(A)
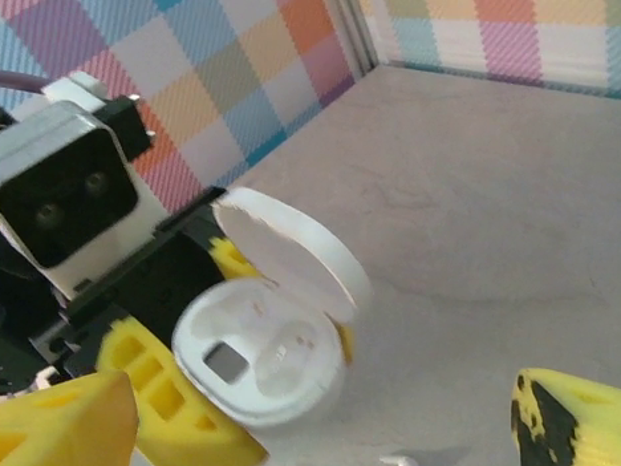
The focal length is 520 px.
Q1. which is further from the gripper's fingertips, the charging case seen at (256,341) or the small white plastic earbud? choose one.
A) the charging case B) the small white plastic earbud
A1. B

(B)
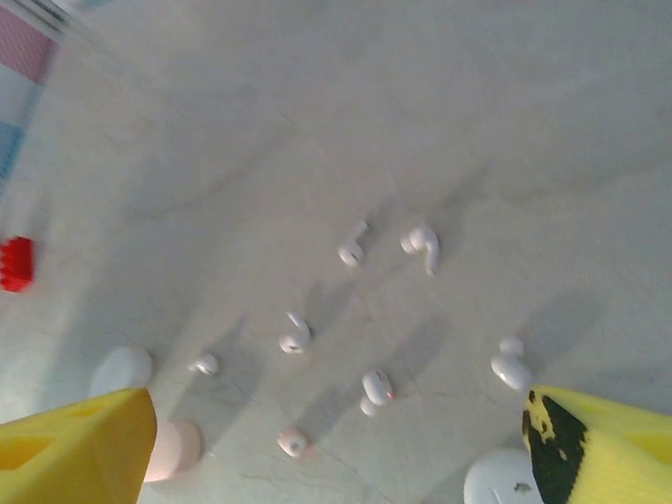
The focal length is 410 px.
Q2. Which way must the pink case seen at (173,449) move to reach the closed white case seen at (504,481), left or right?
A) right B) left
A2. A

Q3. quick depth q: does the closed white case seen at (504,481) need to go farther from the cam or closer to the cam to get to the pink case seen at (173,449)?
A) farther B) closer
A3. A

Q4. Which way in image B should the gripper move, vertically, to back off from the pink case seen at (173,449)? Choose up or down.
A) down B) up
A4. B

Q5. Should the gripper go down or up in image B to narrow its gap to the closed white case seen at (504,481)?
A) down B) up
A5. A

